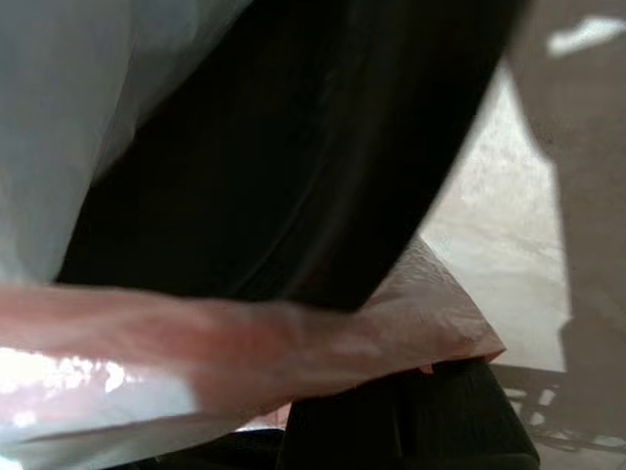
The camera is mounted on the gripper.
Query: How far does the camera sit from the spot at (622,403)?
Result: That's 52.8 centimeters.
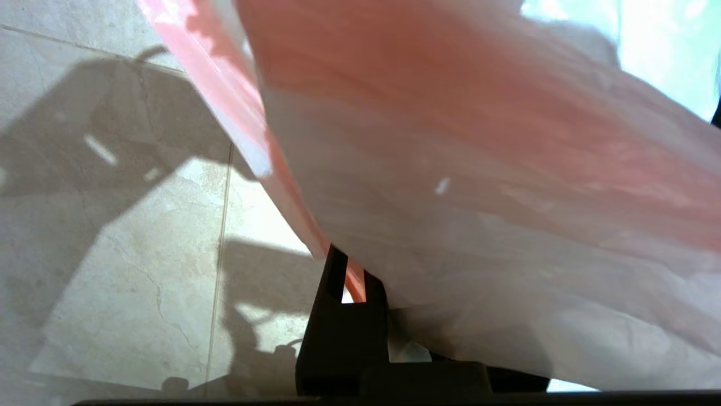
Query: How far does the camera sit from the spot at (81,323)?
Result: That's 44.1 centimeters.
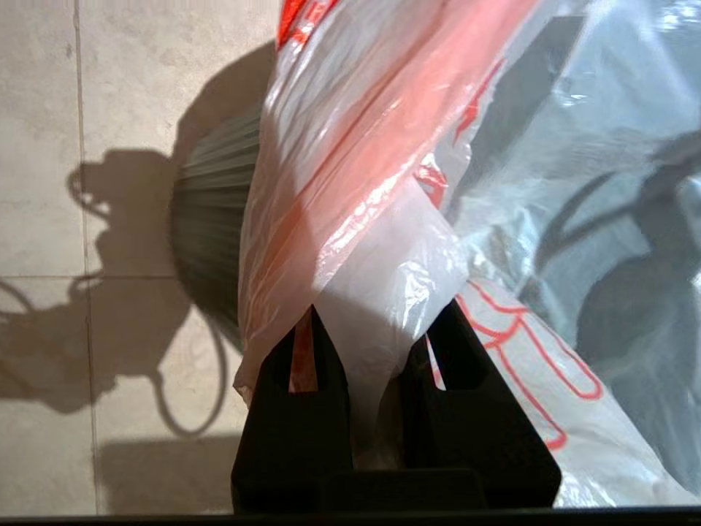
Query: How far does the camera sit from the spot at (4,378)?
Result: That's 41.0 centimeters.
